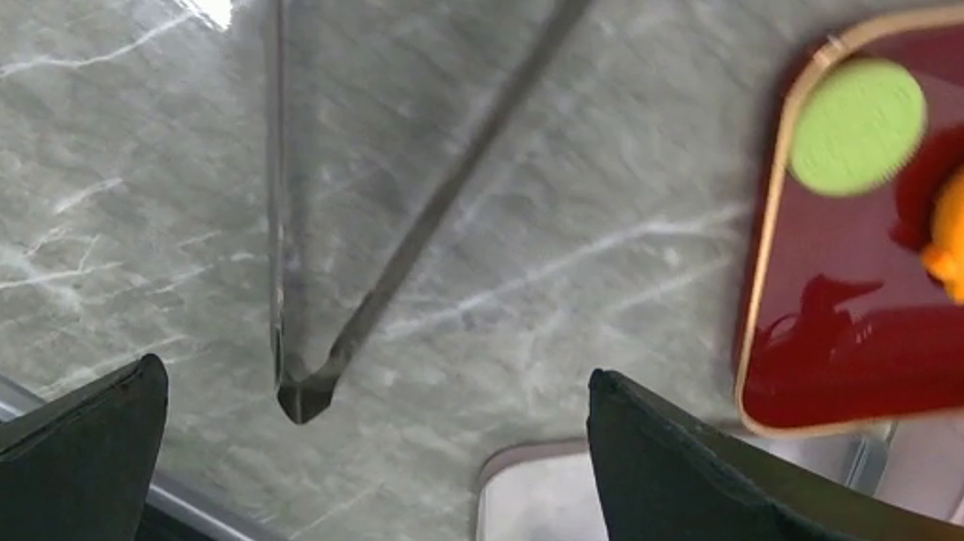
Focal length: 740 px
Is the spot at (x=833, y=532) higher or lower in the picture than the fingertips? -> In the picture, the spot at (x=833, y=532) appears lower than the fingertips.
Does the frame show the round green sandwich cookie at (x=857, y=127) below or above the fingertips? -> The round green sandwich cookie at (x=857, y=127) appears above the fingertips in the frame.
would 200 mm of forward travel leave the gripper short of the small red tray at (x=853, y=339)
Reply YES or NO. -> NO
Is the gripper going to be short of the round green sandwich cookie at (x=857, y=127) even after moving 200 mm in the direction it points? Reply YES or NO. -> NO
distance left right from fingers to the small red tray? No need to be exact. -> Looks like 187 mm to the right.
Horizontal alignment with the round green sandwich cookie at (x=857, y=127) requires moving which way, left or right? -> Pretty sure it's right.
